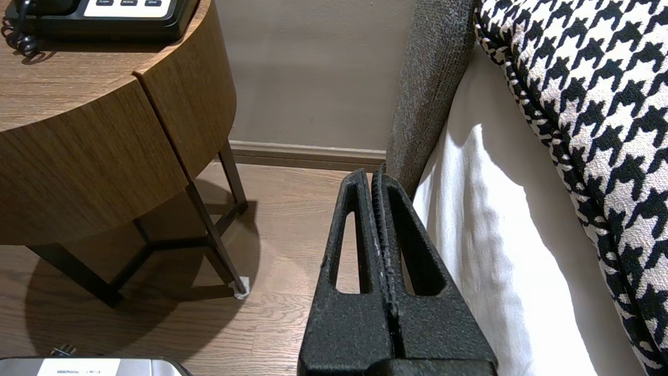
Query: Figure out the depth difference between pixel (x=246, y=84) and the closer pixel (x=463, y=119)
Answer in centimetres. Leave out the unit.
Result: 47.3
Query: Do you think pixel (x=550, y=101) or pixel (x=274, y=365) is closer to the camera?
Result: pixel (x=550, y=101)
Query: Could you estimate how far pixel (x=155, y=94) is from the camera in centimetres? Leave out the unit.
Result: 34.0
